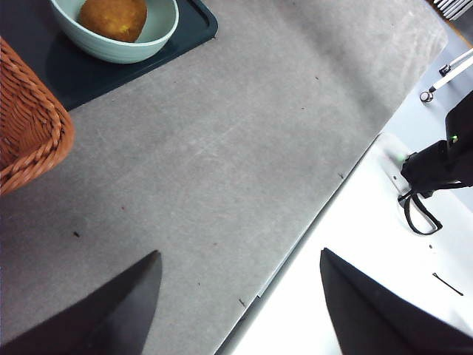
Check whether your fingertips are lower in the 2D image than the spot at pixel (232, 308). No.
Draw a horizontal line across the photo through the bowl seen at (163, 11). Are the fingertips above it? No.
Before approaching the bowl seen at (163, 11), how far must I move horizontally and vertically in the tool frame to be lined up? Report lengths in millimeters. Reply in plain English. The sideways and vertical offset from the gripper's axis to the bowl seen at (163, 11) is 85 millimeters to the left and 111 millimeters up.
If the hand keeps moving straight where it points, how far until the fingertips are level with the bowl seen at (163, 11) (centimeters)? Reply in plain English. The fingertips would draw level with the bowl seen at (163, 11) after a forward move of 29.4 centimeters.
